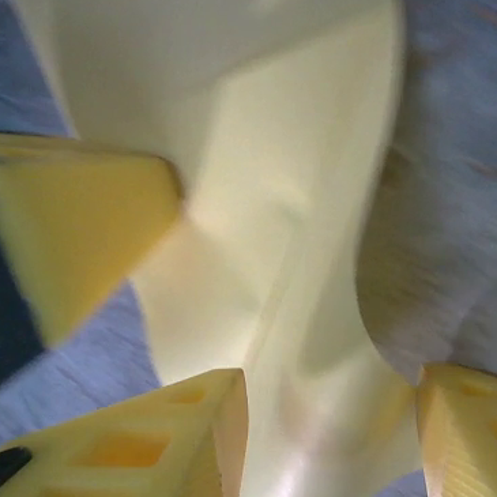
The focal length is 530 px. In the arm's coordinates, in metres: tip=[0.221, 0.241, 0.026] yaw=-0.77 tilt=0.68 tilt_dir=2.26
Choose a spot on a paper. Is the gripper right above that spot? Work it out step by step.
Paper: pixel (259, 108)
Going straight down, the gripper lands at: (365, 361)
Error right in the picture ~ -0.023 m
Error up in the picture ~ 0.046 m
Picture right, in the arm's axes = (cos(yaw), sin(yaw)) = (cos(-0.77), sin(-0.77)) = (0.718, -0.696)
Picture up, in the arm's axes = (-sin(yaw), cos(yaw)) = (0.696, 0.718)
Move = error right * picture right + error up * picture up = -0.023 * (0.718, -0.696) + 0.046 * (0.696, 0.718) = (0.016, 0.049) m
New position = tip + move = (0.221, 0.241) + (0.016, 0.049) = (0.237, 0.290) m
Distance to move = sqrt(0.016**2 + 0.049**2) = 0.052 m
Lined up (within 0.02 m)? 0.052 >= 0.02, so no
